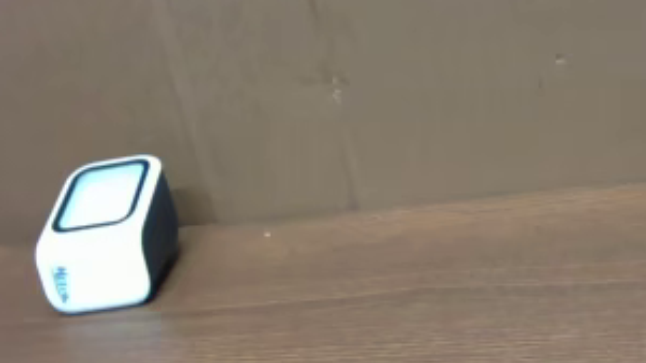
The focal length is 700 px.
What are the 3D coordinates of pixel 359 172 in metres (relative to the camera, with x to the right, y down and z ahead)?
(0.035, -0.007, 0.644)

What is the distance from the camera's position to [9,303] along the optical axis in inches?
24.85

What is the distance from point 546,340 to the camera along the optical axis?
0.404 meters

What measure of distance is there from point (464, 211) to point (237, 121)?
8.84 inches

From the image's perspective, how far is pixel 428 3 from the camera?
0.567 meters

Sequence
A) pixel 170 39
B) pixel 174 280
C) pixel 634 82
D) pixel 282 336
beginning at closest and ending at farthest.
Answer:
1. pixel 282 336
2. pixel 634 82
3. pixel 174 280
4. pixel 170 39

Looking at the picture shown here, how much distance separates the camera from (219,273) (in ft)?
1.940

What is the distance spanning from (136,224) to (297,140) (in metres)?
0.166

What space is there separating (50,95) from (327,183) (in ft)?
0.921

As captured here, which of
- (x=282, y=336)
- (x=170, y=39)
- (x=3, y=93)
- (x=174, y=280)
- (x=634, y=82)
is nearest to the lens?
(x=282, y=336)

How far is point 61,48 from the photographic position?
0.679 metres

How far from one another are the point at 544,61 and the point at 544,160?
3.38 inches

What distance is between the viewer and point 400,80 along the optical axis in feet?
1.965

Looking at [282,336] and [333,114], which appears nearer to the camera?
[282,336]

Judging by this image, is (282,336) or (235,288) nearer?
(282,336)

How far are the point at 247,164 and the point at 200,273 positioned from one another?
0.407ft

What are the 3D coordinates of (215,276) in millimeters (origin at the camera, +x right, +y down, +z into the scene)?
(-88, 80, 593)

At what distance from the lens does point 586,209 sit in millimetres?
549

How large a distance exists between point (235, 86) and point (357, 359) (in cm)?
30.6

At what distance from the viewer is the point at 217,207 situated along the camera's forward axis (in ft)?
2.303

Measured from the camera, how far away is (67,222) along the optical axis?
1.922ft

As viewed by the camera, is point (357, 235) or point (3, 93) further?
point (3, 93)

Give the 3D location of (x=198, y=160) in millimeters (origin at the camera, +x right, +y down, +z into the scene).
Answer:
(-117, -19, 686)
